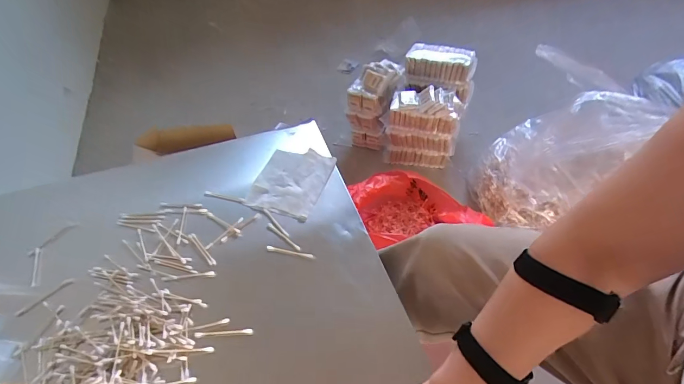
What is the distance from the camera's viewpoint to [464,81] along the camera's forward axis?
3.660 feet

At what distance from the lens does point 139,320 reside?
1.574 feet

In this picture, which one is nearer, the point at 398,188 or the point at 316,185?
the point at 316,185

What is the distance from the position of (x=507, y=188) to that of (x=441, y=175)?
0.840 ft

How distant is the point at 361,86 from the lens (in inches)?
46.17

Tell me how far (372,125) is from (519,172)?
47.2cm

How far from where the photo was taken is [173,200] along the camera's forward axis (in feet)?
2.444

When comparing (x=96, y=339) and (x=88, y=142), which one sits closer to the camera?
(x=96, y=339)

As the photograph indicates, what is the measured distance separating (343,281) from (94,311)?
1.100ft

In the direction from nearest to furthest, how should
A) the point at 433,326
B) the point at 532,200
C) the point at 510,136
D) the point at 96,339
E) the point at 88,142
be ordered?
the point at 96,339 < the point at 433,326 < the point at 532,200 < the point at 510,136 < the point at 88,142

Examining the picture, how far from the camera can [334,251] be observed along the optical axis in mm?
557

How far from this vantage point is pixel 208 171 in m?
0.719

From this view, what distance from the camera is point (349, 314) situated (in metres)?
0.504

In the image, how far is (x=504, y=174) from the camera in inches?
40.86

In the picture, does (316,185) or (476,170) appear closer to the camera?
(316,185)

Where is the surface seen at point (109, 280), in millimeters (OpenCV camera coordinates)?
(-325, 124, 525)

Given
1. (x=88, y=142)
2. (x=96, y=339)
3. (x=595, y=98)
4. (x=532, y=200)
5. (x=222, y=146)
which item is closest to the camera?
(x=96, y=339)

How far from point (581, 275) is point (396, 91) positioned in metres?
0.924

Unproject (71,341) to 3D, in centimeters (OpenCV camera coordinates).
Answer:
(-34.3, 19.0, 47.7)

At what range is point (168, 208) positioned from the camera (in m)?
0.612

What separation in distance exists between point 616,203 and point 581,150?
59.1 cm

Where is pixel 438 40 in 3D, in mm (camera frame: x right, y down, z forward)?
(475, -743, 1841)

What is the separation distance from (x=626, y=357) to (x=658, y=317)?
0.052m
